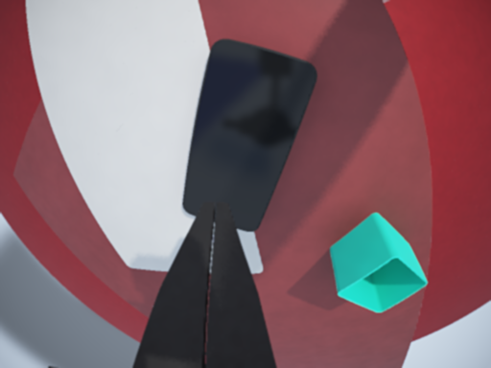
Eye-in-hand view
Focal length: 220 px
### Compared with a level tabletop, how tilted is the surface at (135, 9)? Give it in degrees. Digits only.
0

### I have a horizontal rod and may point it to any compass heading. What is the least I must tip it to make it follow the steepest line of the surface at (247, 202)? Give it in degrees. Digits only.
0

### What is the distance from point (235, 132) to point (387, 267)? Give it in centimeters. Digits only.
24.0

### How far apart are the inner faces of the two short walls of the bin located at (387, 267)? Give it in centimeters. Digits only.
8.6

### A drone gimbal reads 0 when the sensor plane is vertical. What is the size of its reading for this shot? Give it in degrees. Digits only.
58

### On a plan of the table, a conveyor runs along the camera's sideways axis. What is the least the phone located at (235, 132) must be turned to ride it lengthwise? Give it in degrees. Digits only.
75

